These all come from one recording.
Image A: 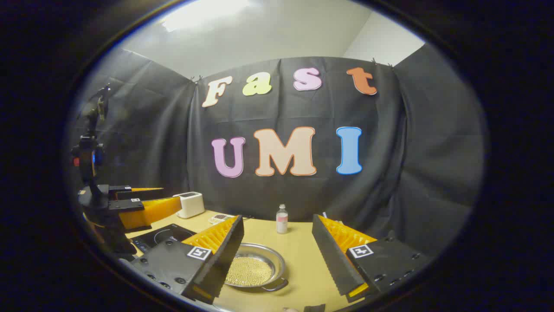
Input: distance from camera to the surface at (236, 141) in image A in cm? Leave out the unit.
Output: 94.2
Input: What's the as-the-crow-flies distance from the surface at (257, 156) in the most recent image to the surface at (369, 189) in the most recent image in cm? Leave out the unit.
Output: 79.4
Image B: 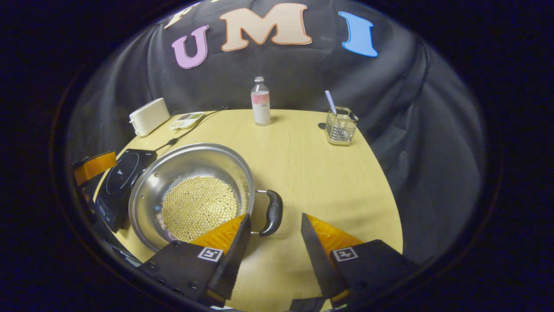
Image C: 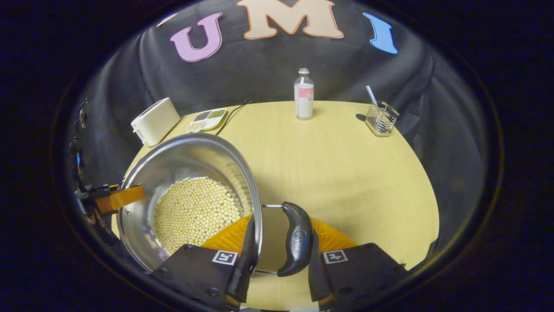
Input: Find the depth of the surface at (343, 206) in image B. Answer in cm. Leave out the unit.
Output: 25.4
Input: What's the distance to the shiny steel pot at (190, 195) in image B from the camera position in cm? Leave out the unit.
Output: 27.1
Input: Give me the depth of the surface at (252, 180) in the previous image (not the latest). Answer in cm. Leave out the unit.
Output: 21.6
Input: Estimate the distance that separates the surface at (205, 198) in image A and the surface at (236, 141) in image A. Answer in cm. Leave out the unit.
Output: 58.4
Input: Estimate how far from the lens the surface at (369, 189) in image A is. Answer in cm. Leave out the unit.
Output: 76.1
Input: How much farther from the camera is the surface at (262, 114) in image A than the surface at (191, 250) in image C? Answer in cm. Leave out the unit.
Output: 86.8
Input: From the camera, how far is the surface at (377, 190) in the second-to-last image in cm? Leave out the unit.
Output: 27.3
